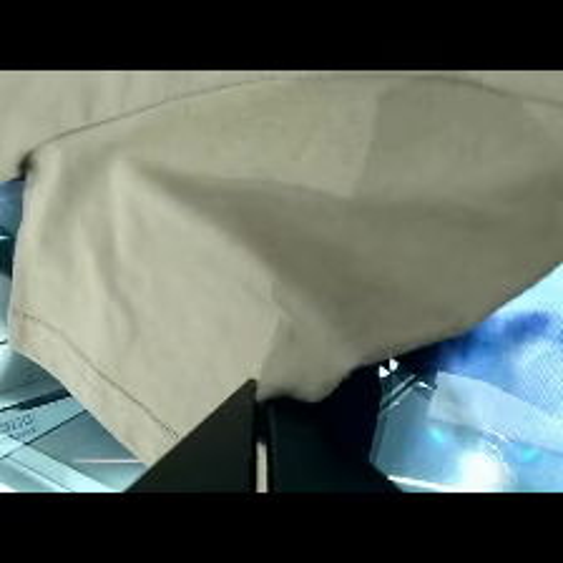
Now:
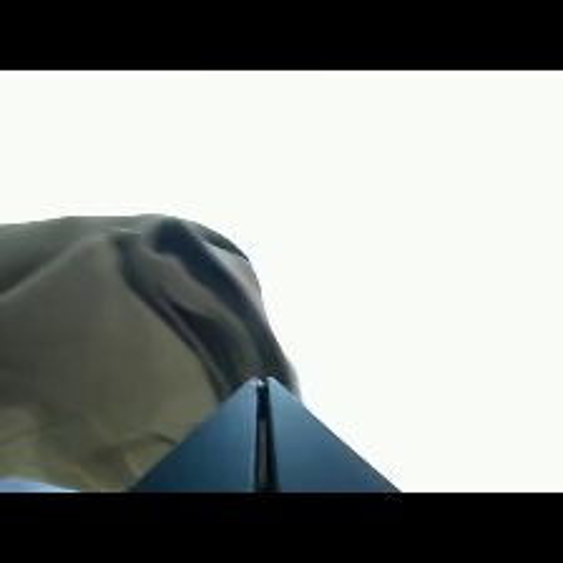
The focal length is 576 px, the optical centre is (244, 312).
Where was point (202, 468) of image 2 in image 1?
on the gripper
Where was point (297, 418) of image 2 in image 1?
on the gripper
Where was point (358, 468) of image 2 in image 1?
on the gripper
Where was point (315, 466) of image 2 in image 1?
on the gripper
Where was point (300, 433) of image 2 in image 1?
on the gripper
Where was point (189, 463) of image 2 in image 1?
on the gripper
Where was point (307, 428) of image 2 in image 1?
on the gripper
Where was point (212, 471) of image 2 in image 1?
on the gripper
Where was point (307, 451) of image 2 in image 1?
on the gripper
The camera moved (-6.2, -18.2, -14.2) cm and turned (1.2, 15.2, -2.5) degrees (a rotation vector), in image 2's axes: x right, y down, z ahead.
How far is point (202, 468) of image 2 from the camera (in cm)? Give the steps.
Match in image 1: it moves with the camera, so can't triangulate
Depth ≈ 11.0 cm
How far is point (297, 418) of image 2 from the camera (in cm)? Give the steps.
Match in image 1: it moves with the camera, so can't triangulate
Depth ≈ 13.6 cm
